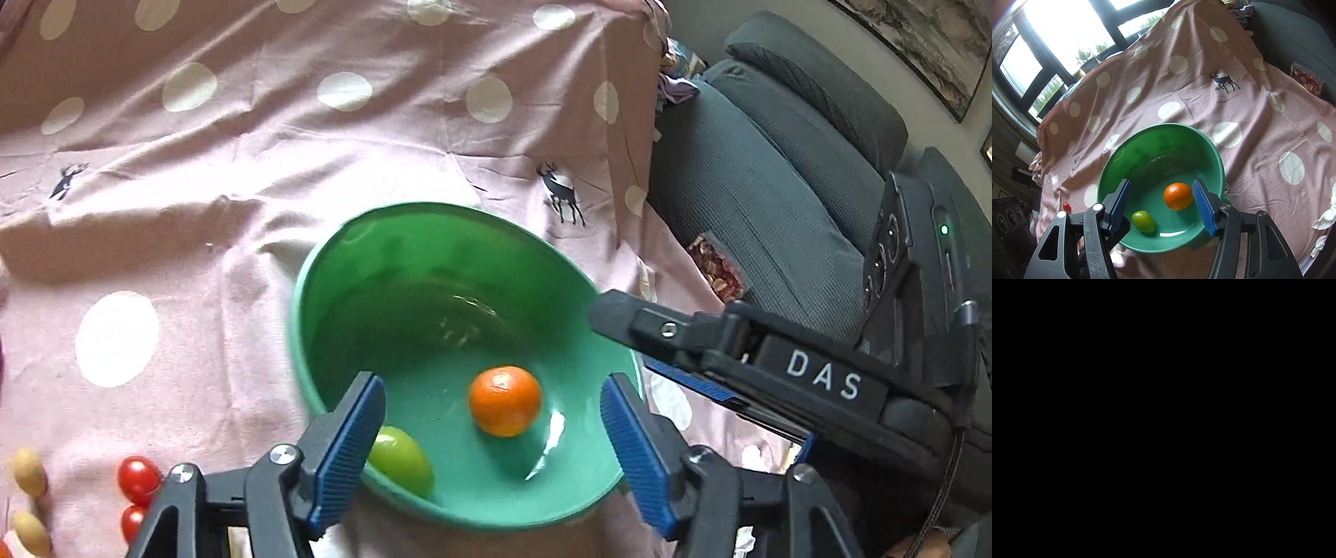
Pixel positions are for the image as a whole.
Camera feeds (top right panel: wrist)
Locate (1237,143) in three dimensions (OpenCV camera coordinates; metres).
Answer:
(0.148, -0.009, 0.236)

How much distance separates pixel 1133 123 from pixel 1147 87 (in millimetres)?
158

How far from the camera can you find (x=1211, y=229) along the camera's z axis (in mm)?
66

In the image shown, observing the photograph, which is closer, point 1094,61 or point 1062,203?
point 1062,203

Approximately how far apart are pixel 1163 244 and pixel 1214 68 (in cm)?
47.3

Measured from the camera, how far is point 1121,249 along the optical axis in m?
0.171

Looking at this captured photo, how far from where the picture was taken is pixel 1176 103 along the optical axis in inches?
14.68

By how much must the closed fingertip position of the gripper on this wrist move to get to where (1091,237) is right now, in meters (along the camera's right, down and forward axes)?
(-0.038, 0.009, -0.080)

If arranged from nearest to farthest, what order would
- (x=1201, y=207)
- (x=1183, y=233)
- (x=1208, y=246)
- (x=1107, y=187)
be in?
(x=1201, y=207)
(x=1208, y=246)
(x=1183, y=233)
(x=1107, y=187)

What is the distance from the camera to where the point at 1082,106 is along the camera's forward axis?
507 mm

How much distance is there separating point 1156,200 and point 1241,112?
0.279 metres

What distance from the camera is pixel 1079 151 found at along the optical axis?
1.551 feet

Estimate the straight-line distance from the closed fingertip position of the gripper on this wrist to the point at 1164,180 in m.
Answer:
0.128

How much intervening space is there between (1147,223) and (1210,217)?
0.160m

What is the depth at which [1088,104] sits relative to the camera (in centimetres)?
50.3

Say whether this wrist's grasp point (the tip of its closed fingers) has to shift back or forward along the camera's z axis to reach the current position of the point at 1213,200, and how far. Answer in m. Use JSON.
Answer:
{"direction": "back", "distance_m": 0.045}

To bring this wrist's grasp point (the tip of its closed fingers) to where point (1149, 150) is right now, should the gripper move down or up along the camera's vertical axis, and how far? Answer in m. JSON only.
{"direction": "up", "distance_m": 0.029}

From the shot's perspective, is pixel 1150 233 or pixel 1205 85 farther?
pixel 1205 85

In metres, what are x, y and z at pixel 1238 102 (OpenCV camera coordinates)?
(0.198, -0.120, 0.297)

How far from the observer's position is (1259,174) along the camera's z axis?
7.30 inches

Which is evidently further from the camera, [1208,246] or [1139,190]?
[1139,190]

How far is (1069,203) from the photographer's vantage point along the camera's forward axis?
341 mm

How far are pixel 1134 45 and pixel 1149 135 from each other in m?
0.466

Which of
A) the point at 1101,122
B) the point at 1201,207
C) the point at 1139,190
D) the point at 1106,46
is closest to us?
the point at 1201,207

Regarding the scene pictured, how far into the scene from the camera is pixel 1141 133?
0.247 metres

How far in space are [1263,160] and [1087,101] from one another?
65.0 cm

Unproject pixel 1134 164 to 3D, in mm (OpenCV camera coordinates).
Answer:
(-62, 36, 278)
